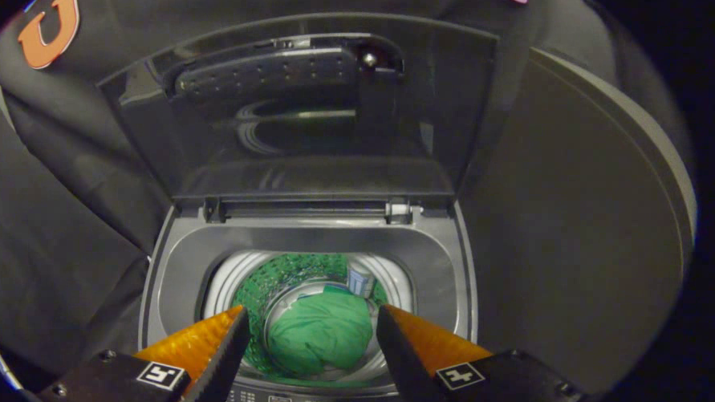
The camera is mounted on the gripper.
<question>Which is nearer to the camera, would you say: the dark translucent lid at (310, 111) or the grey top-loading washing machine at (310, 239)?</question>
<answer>the dark translucent lid</answer>
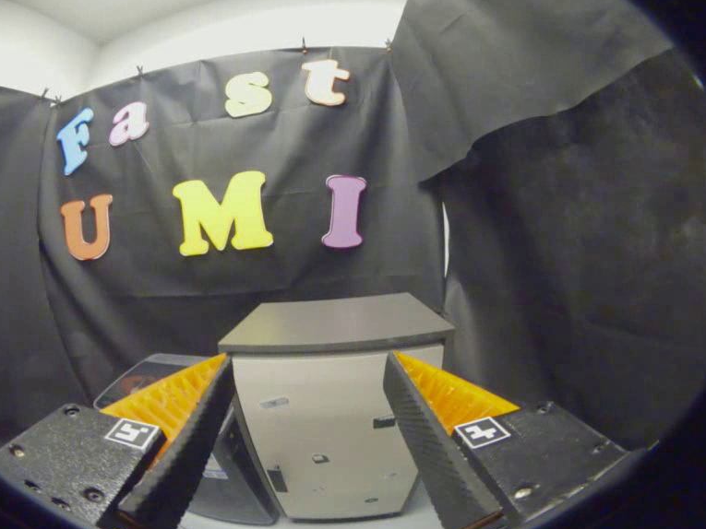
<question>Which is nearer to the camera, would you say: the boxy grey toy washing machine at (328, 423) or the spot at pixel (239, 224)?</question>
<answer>the boxy grey toy washing machine at (328, 423)</answer>
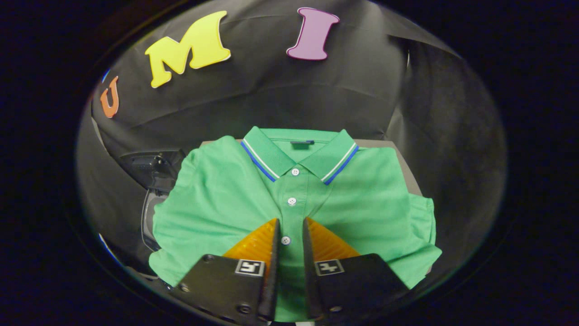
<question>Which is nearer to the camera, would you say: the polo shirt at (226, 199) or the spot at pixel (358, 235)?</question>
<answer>the spot at pixel (358, 235)</answer>
